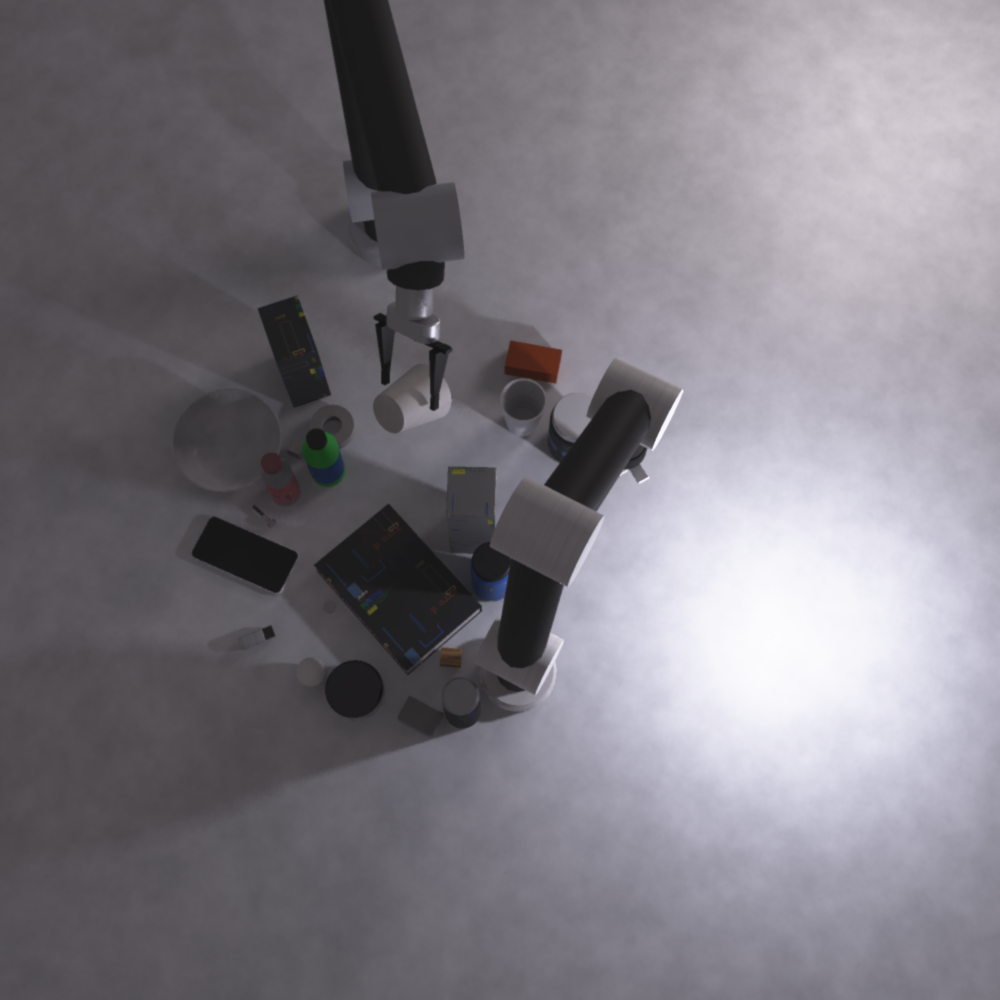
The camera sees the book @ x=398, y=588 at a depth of 1.91 meters.
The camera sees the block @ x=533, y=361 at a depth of 2.03 meters.
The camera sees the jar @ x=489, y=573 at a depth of 1.82 meters.
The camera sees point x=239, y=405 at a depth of 2.01 meters.
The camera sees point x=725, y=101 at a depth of 2.22 meters.
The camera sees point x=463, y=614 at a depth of 1.90 meters.
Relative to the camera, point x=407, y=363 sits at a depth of 2.06 meters.
